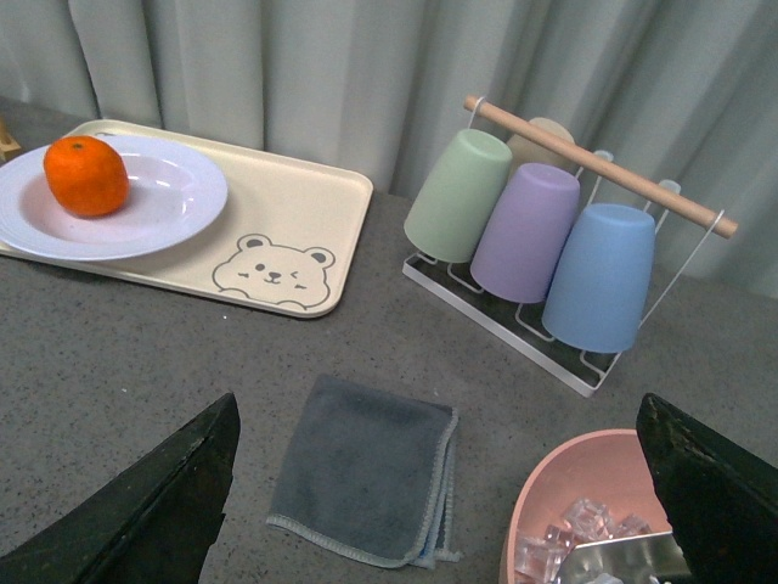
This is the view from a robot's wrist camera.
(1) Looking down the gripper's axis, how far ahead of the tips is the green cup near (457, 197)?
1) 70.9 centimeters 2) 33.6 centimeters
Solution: 2) 33.6 centimeters
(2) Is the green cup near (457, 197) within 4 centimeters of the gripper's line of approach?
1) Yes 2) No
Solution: 2) No
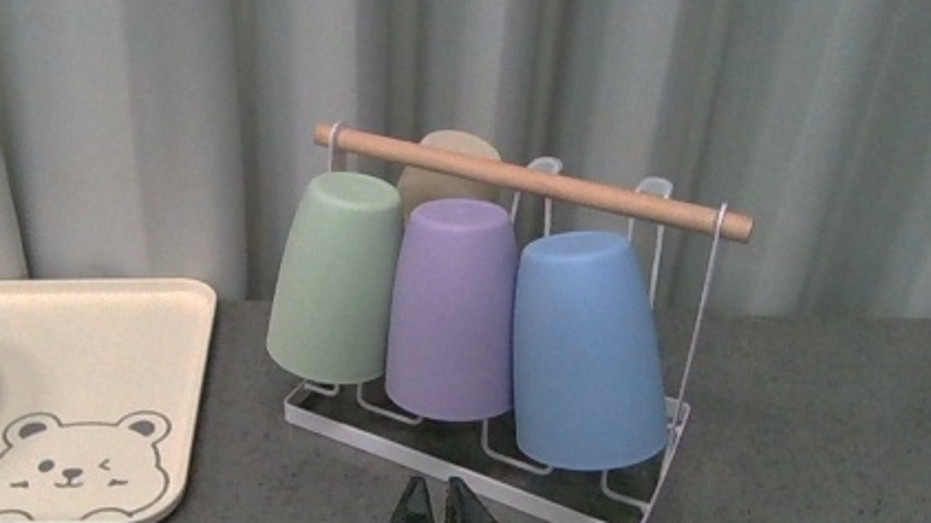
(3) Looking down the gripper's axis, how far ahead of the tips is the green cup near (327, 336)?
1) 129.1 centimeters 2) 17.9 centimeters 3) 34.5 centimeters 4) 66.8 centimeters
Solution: 3) 34.5 centimeters
